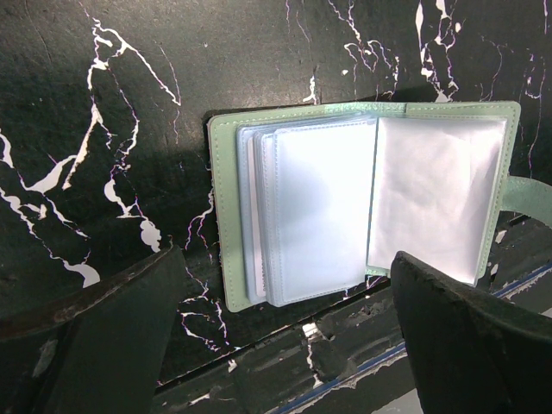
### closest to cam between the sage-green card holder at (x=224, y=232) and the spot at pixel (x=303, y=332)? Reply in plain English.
The closer one is the sage-green card holder at (x=224, y=232).

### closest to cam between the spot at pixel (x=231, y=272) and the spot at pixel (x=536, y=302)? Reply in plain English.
The closer one is the spot at pixel (x=231, y=272).

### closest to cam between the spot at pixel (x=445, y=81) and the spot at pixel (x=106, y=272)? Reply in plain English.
The closer one is the spot at pixel (x=106, y=272).

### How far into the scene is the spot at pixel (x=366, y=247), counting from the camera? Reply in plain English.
Close to 20.7 centimetres.

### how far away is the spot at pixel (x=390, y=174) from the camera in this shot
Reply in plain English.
Looks like 19.6 centimetres.

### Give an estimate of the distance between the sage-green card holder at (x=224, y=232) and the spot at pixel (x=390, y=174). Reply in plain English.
They're about 9.1 centimetres apart.

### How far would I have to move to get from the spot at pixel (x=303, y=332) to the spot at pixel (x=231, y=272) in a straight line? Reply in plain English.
I get 8.0 centimetres.

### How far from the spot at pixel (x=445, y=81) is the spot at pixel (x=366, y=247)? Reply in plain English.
Looks like 10.3 centimetres.

